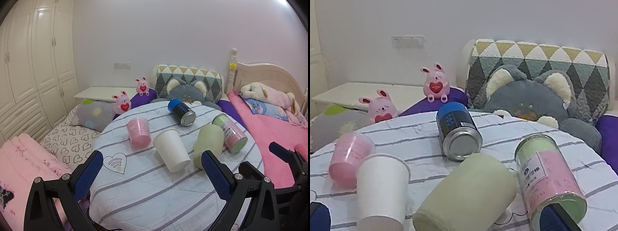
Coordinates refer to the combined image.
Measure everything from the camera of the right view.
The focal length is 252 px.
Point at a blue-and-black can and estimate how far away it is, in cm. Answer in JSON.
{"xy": [457, 131], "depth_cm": 38.4}
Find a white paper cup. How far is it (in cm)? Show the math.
Location: (383, 195)
Edges: (356, 196), (408, 198)
Size in pixels = sqrt((408 - 356)^2 + (198 - 196)^2) = 52 px
Actual size: about 5.9 cm
Distance = focal length * actual size / size in pixels = 252 * 5.9 / 52 = 28.6 cm
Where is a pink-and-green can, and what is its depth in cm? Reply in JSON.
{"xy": [550, 177], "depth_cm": 25.1}
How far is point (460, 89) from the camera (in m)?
1.201
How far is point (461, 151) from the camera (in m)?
0.395
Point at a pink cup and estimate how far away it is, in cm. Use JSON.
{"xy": [349, 158], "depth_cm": 34.5}
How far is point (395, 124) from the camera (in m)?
0.548
